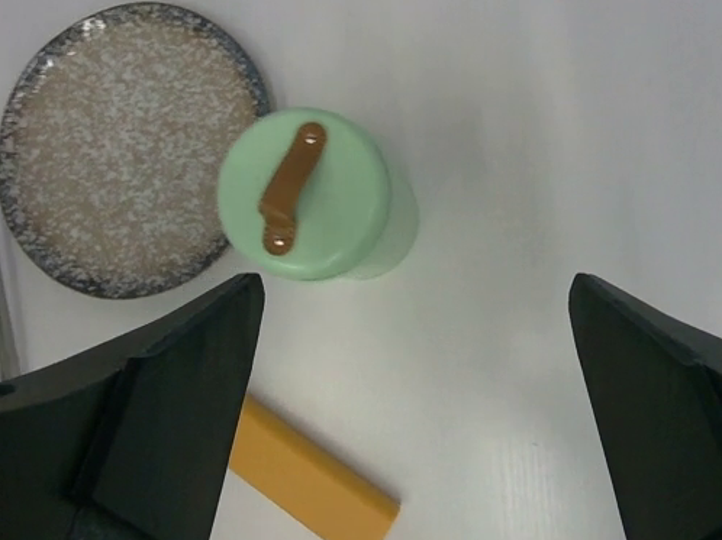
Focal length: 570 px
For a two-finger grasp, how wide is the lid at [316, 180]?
Roughly 4.1 inches.

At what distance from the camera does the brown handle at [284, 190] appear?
Roughly 12.7 inches.

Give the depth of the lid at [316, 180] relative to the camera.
Roughly 13.2 inches.

